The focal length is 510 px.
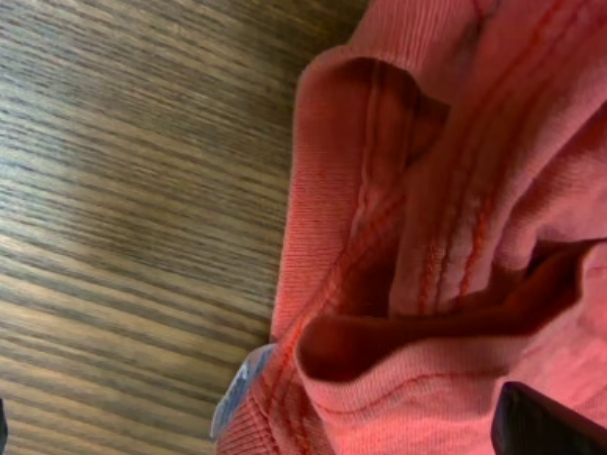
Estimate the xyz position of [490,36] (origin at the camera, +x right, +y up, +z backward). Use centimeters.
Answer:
(3.4, 3.5, -9.6)

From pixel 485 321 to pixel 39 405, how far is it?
0.12 meters

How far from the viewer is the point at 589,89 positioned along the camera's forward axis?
0.300 feet

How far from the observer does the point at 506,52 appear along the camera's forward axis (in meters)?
0.10

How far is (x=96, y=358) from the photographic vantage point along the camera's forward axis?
12.8 centimetres

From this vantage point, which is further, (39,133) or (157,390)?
(157,390)

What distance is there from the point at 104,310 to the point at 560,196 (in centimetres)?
10.3

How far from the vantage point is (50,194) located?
4.07 inches

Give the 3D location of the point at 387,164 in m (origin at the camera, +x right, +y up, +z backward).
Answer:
(0.017, 0.013, -0.109)

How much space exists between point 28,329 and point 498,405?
107 mm

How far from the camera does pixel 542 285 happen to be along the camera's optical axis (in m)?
0.11

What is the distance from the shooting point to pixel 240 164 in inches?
4.24

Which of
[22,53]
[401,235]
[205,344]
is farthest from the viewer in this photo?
[205,344]

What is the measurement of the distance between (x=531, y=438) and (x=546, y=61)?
0.212 feet

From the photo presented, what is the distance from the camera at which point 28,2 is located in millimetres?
85

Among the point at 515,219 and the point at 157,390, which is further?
the point at 157,390

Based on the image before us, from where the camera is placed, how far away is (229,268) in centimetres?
12.1

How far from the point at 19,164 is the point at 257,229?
0.05 metres

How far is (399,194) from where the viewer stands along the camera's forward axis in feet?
0.36

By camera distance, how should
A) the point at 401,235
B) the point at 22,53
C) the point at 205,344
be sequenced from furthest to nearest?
the point at 205,344 → the point at 401,235 → the point at 22,53

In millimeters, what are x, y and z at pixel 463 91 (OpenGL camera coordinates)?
(30, 26, -98)

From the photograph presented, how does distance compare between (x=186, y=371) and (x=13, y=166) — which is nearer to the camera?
(x=13, y=166)
